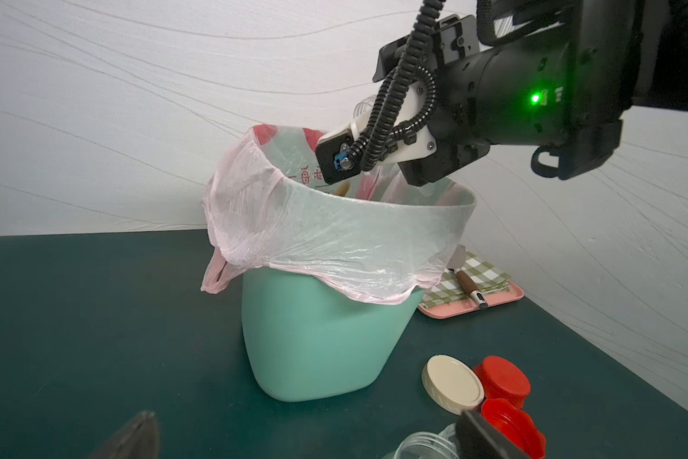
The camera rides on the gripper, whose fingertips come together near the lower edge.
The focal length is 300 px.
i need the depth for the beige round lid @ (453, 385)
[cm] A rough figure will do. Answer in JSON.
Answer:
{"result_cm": 42}
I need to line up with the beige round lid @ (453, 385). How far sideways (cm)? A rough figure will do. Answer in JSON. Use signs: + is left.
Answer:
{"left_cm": -20}
